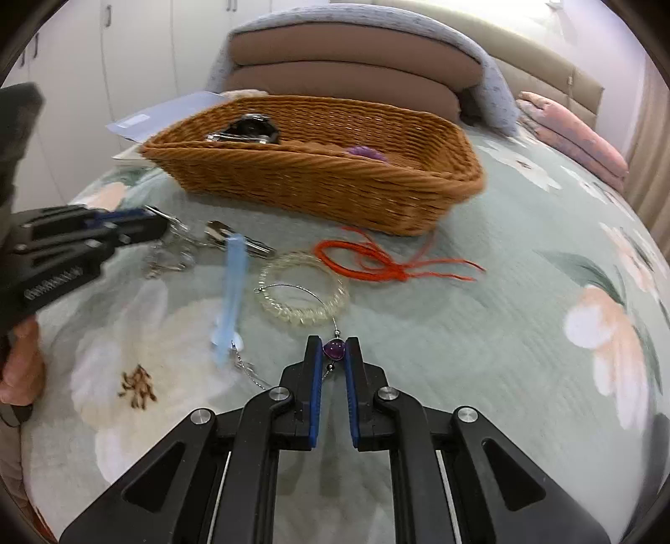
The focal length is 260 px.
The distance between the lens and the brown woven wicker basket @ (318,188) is 0.160 meters.
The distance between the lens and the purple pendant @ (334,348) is 0.121 meters.
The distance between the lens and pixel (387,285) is 0.154 meters.
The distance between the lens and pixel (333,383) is 0.115 meters.
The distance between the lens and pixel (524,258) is 0.182 meters.
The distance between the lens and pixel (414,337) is 0.132 meters.
